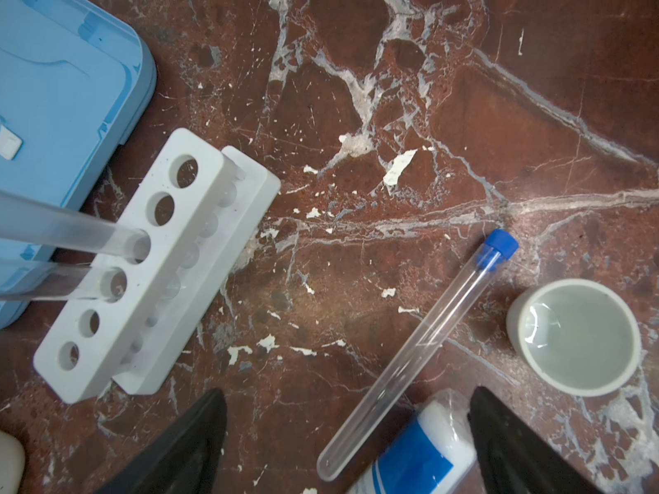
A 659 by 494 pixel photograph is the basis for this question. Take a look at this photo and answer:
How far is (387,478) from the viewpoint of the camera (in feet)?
0.424

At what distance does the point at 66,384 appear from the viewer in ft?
0.489

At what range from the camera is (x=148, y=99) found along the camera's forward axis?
22.0 centimetres

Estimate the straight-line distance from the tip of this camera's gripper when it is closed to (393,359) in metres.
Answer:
0.075

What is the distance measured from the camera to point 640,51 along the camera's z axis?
149mm

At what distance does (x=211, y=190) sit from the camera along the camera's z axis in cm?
14.7

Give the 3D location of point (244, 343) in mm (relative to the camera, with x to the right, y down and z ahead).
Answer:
(-54, 58, 183)

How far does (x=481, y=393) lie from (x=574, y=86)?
0.592ft

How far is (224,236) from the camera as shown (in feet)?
0.585

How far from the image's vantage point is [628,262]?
0.455ft

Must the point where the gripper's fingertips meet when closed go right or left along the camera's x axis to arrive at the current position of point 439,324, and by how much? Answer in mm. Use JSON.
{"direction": "right", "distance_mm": 58}

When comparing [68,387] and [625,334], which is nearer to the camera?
[625,334]

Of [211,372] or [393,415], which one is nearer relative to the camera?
[393,415]

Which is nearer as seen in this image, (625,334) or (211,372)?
(625,334)

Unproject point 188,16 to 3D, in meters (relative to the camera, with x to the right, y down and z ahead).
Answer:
(-0.110, -0.170, 0.226)

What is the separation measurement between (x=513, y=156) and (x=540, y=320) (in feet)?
0.293

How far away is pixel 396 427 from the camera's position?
0.156 meters

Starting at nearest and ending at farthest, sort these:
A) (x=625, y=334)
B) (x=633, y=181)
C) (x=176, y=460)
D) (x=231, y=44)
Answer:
(x=176, y=460)
(x=625, y=334)
(x=633, y=181)
(x=231, y=44)

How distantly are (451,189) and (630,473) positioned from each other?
0.534 ft

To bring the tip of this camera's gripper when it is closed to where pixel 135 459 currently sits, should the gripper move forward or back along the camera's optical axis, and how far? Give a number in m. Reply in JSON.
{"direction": "back", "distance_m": 0.025}

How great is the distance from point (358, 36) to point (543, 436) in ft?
0.834

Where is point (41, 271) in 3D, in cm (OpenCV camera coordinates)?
(-12.0, 1.0, 12.5)

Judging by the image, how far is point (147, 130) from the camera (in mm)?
221

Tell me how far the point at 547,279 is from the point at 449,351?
0.218ft

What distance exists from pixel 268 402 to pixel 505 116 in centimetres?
22.0

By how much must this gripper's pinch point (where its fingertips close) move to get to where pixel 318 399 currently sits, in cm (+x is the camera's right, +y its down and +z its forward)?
(-1.2, 3.5, 7.4)

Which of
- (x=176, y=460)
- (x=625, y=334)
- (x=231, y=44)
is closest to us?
(x=176, y=460)
